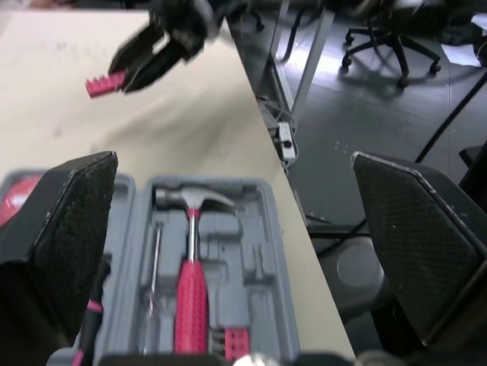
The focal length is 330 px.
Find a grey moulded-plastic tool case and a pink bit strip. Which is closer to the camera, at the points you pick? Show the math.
Grey moulded-plastic tool case: at (243, 255), depth ≈ 26.9 cm
Pink bit strip: at (105, 84), depth ≈ 32.6 cm
Compare the depths: 26.9 < 32.6
Answer: grey moulded-plastic tool case
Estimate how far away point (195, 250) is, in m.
0.259
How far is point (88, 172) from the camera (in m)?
0.077
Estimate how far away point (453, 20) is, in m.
0.283
